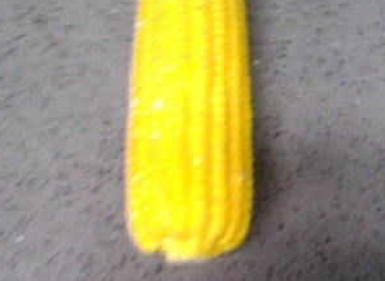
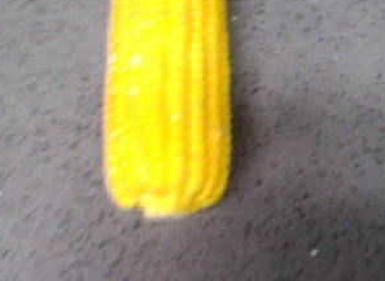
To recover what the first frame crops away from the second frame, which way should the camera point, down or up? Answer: Down.
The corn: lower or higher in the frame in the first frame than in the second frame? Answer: Lower.
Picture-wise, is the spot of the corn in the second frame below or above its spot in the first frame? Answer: Above.
